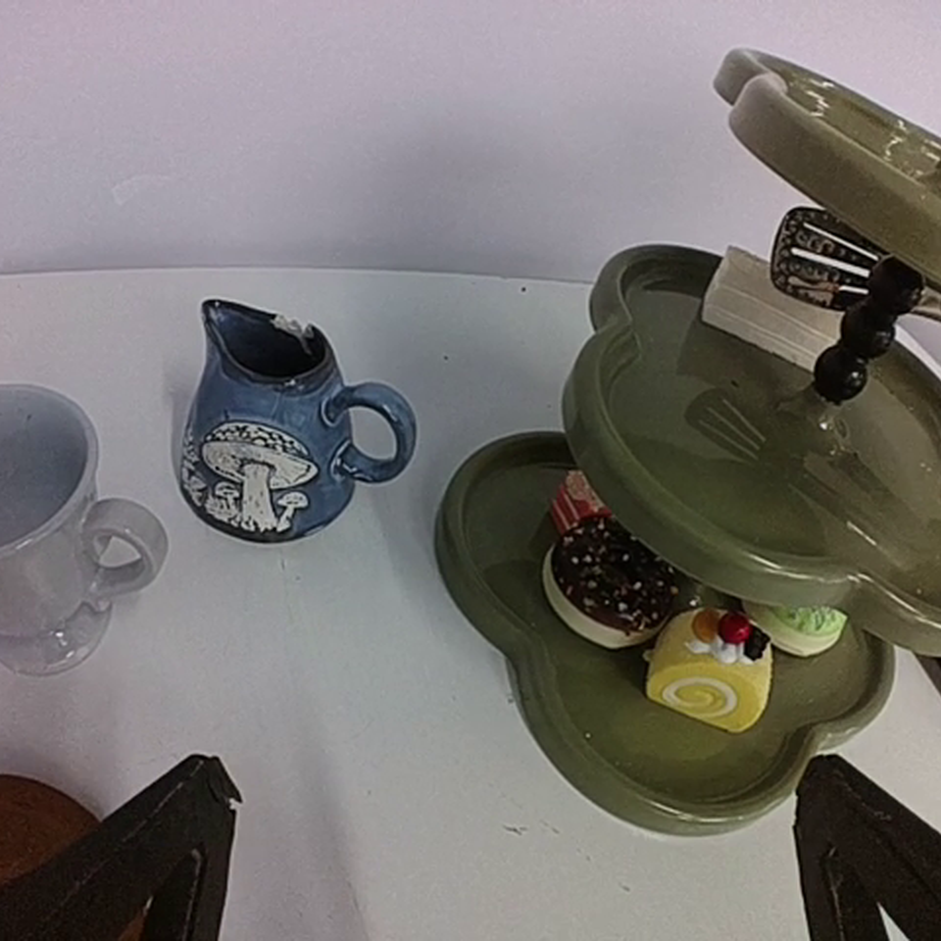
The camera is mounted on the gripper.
Q: Tell me whether the mug located at (x=30, y=596) is left or right of the end effector.
A: Left.
Q: What is the depth gap between the gripper fingertips and the mug located at (x=30, y=596), along the approach direction only? Give it in millimeters. No need to be exact.
A: 86mm.
